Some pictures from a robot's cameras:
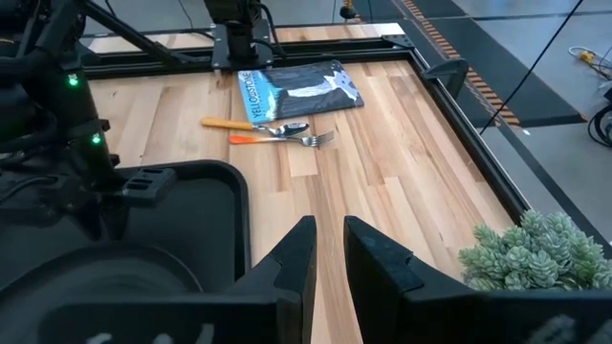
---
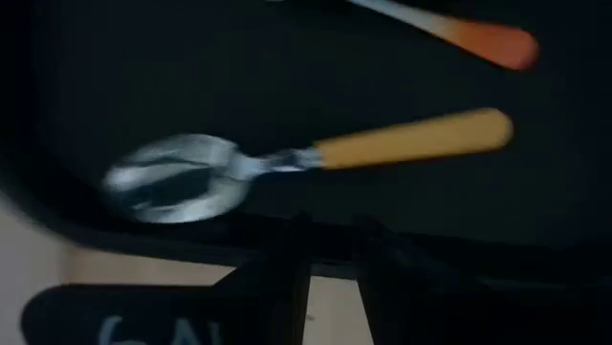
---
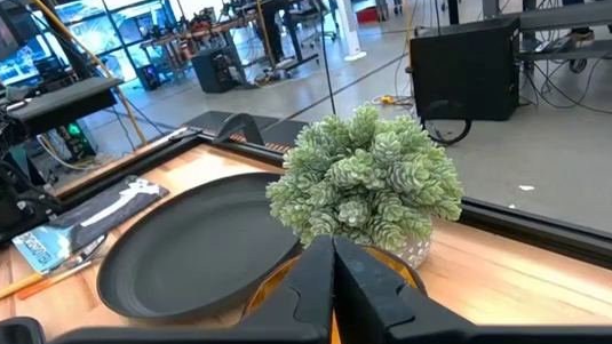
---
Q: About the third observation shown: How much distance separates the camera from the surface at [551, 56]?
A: 2.581 metres
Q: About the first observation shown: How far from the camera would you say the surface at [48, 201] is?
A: 0.260 metres
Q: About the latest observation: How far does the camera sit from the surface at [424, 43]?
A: 2.426 metres
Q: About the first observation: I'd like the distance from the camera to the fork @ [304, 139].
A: 0.524 metres
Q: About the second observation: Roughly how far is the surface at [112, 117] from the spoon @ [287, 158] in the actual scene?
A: 0.091 metres
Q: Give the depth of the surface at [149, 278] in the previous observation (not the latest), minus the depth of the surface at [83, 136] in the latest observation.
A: -3.968 metres
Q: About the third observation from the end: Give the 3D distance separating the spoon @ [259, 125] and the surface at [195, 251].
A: 0.247 metres
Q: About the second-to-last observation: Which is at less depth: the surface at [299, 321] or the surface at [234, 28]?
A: the surface at [299, 321]
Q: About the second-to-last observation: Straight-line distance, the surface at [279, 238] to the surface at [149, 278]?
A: 0.131 metres
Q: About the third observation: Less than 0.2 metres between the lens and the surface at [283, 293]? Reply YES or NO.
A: YES
